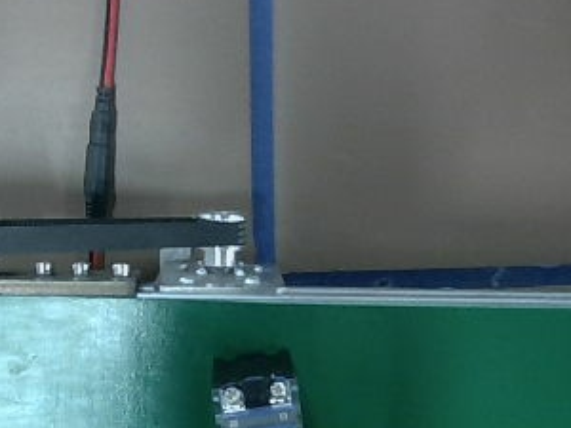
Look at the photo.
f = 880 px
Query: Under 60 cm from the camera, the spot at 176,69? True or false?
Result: true
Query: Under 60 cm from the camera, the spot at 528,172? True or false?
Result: true
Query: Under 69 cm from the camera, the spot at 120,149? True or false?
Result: true
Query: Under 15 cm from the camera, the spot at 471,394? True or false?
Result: false
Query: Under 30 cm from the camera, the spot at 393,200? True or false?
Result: false
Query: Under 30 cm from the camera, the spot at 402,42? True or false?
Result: false
